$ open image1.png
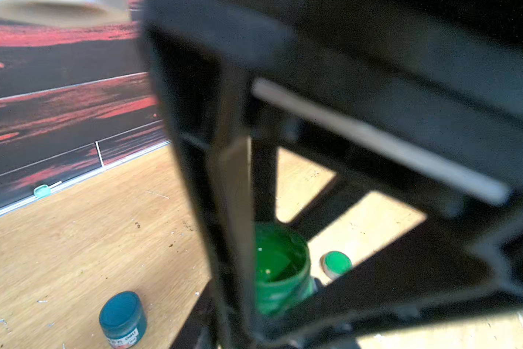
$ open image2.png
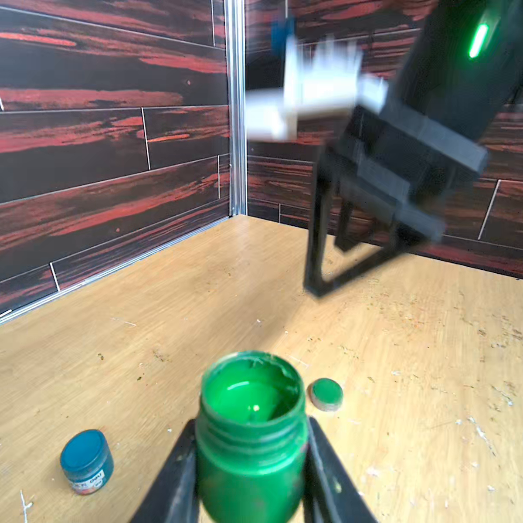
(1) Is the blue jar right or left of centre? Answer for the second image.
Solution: left
